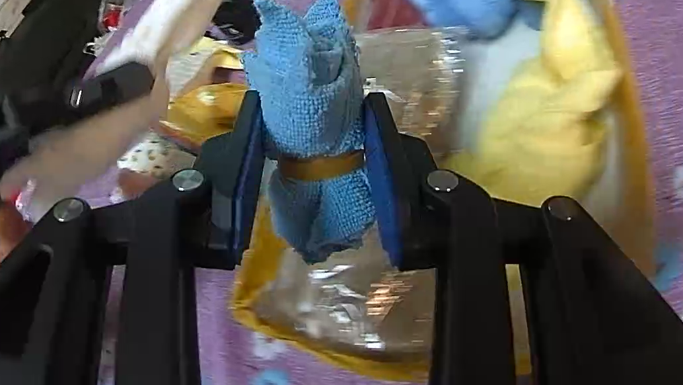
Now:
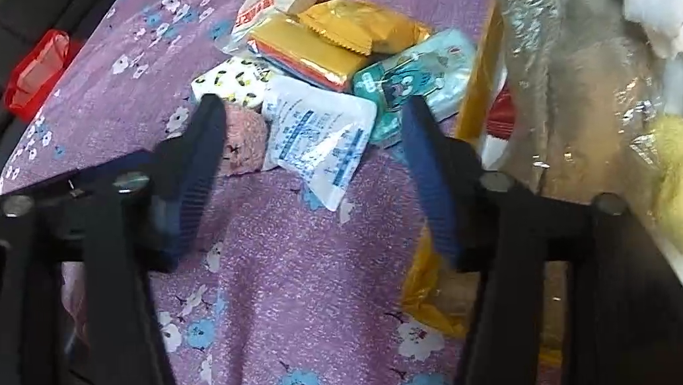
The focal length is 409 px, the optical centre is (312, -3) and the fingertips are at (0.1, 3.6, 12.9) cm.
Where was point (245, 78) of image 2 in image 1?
[153, 154]
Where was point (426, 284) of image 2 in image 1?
[249, 295]
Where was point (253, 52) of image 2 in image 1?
[157, 133]
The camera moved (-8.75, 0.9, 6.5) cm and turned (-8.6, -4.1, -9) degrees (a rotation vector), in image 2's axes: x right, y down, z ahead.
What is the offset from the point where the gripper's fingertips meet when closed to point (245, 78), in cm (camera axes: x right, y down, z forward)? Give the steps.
Match in image 1: (153, 154)
Lens distortion: too large to triangulate
Depth by eye ≈ 29.4 cm
Right of the camera ≈ -5.0 cm
Down from the camera ≈ 6.0 cm
Offset = (right, down, depth) − fingertips = (-5.0, 6.0, 29.4) − (0.1, 3.6, 12.9) = (-5.1, 2.4, 16.5) cm
Between the fingers? no
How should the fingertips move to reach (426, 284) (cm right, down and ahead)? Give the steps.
Match in image 1: (249, 295)
Lens distortion: too large to triangulate
Depth by eye ≈ 12.9 cm
Right of the camera ≈ 4.6 cm
Down from the camera ≈ 11.5 cm
Offset = (right, down, depth) − fingertips = (4.6, 11.5, 12.9) − (0.1, 3.6, 12.9) = (4.5, 7.9, 0.0) cm
Between the fingers? no
